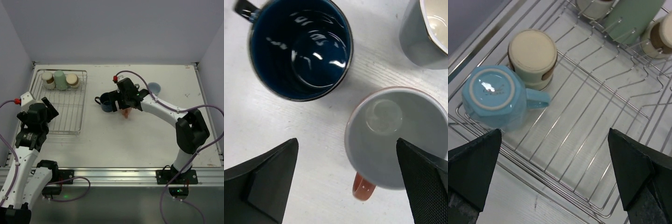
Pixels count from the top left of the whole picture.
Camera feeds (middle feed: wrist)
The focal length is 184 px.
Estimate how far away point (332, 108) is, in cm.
24.4
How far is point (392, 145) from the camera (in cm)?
23.3
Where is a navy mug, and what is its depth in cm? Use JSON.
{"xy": [301, 46], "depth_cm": 22.4}
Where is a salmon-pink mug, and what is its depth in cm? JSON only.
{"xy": [383, 144], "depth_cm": 23.4}
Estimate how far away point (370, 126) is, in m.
0.244
